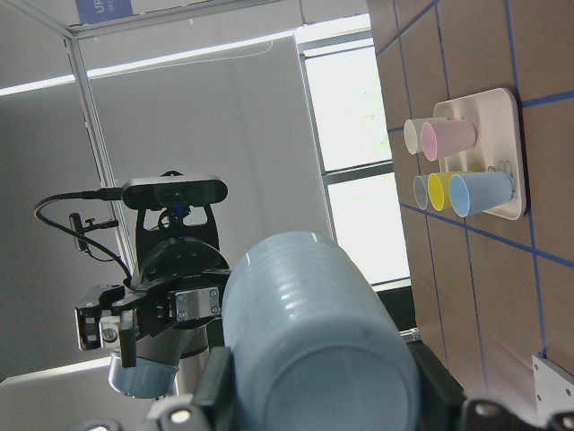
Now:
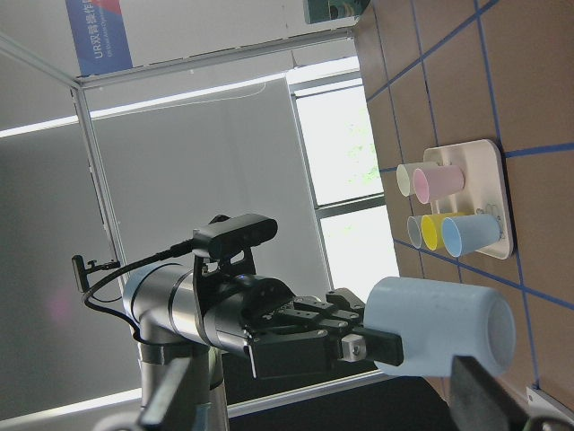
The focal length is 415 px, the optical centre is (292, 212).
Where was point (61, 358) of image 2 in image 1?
[68, 318]
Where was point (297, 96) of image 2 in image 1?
[306, 56]
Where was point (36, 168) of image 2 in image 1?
[38, 128]
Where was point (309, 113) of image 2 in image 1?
[318, 75]
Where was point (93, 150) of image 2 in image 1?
[88, 104]
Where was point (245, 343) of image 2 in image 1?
moved
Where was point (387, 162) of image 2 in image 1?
[396, 121]
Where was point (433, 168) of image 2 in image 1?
[443, 122]
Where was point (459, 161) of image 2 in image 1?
[472, 114]
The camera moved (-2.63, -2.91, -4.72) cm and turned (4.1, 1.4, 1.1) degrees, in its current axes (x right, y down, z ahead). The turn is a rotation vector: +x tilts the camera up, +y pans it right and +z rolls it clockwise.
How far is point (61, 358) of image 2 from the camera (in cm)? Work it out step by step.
In image 1: (68, 318)
Lens distortion: small
With the camera's turn undone = (68, 318) rotated by (-4.1, -1.4, -1.1) degrees = (52, 357)
Shift in x = 52 - 61 = -9 px, too small to triangulate
Depth by eye ≈ 239.7 cm
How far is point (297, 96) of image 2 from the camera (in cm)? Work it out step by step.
In image 1: (306, 56)
Lens distortion: small
With the camera's turn undone = (306, 56) rotated by (-4.1, -1.4, -1.1) degrees = (293, 89)
Shift in y = 89 - 96 = -7 px, too small to triangulate
Depth by eye ≈ 236.4 cm
